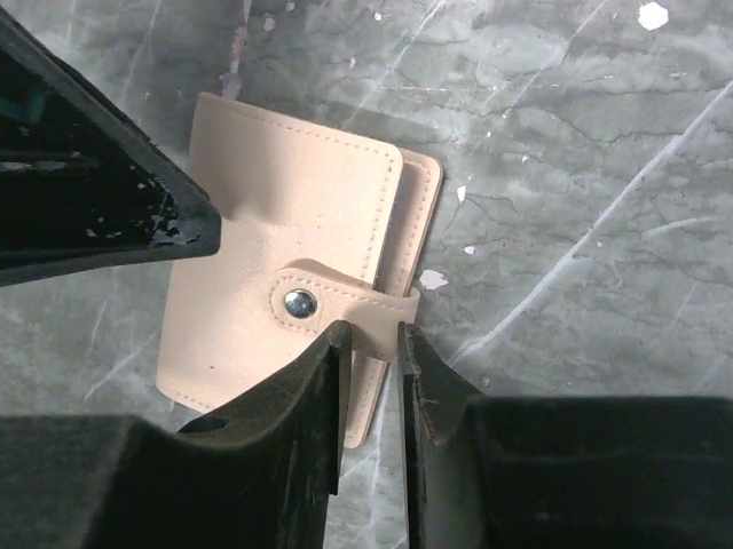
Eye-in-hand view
Find the distance between the point at [414, 143] and the camera. Measure in cm. Leave out the unit.
=> 15
Given the point at [630, 72] and the point at [308, 523], return the one farther from the camera.
=> point at [630, 72]
How far do you reckon the bench at pixel [644, 172] is from the point at [630, 72] in cm? Leave out the unit.
=> 3
The bench at pixel [644, 172] vs the point at [538, 474]: how much deeper into the scene is the first in cm? Leave out the unit.
=> 10
